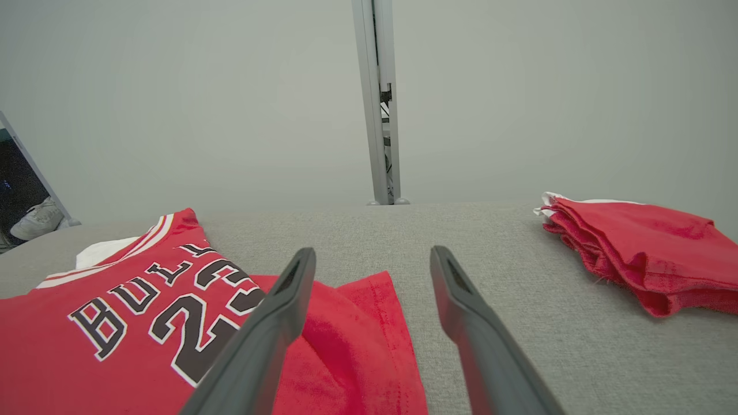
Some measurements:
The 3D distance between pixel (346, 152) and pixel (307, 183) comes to 132 mm.
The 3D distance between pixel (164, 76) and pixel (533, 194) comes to 889 mm.
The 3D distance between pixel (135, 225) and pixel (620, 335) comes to 611 mm.
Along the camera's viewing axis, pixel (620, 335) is 188 mm out.
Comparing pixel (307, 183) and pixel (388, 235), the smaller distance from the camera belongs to pixel (388, 235).
